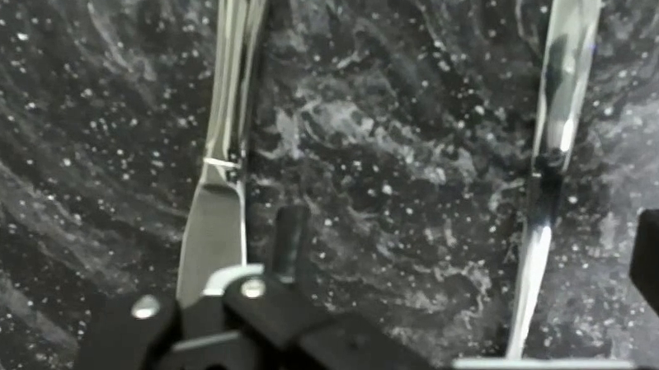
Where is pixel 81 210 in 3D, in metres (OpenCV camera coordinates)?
(-0.073, 0.007, 0.182)

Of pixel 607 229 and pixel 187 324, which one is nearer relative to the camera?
pixel 187 324

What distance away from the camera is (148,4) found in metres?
0.163

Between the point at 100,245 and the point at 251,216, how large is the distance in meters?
0.047

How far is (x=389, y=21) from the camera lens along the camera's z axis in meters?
0.159

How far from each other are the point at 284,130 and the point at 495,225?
0.067 meters

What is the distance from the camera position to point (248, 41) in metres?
0.158

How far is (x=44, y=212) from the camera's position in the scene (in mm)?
184

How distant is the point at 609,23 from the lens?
0.155 meters

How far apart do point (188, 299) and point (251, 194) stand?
0.037m

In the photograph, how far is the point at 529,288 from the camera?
0.172 m

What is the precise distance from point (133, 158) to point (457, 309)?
10.5 centimetres

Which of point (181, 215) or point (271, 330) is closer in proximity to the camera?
point (271, 330)

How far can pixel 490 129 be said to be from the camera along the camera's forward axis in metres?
0.165

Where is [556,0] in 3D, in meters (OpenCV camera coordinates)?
(0.059, -0.048, 0.154)

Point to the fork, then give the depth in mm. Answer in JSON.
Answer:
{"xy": [571, 37], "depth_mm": 156}

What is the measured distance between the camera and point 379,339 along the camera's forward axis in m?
0.093

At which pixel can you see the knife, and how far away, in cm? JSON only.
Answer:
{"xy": [229, 37], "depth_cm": 15.8}
